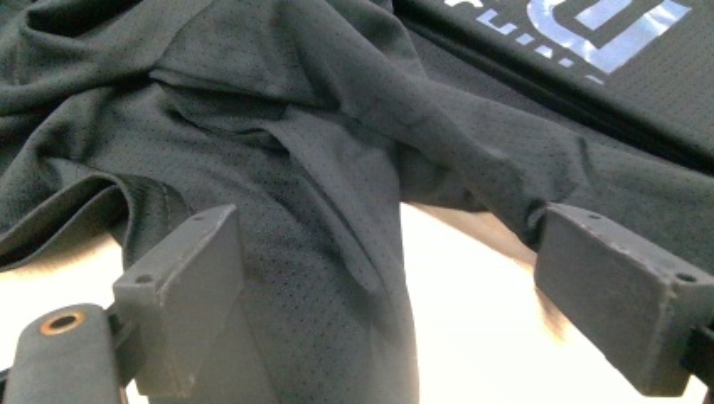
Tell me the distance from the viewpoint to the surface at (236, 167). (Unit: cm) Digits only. 11.1
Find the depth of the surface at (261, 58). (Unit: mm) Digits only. 106
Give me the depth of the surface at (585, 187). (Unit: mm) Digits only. 96
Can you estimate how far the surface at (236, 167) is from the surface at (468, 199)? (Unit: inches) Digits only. 2.8
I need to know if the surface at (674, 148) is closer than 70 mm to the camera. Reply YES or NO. NO
